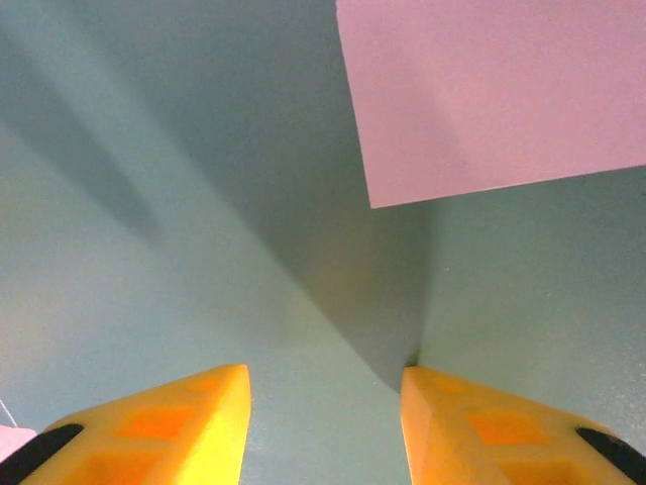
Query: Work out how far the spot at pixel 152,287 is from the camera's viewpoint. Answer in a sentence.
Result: It's 106 mm away.
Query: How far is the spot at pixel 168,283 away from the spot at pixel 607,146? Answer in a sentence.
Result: That's roughly 97 mm.
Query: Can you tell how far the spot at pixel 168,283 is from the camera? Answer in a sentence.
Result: It's about 103 mm away.
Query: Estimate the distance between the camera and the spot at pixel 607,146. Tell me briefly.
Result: Close to 56 mm.
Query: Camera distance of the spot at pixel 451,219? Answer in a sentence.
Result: I'd estimate 70 mm.
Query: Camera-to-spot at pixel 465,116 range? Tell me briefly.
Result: Around 61 mm.
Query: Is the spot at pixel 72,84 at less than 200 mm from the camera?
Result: yes
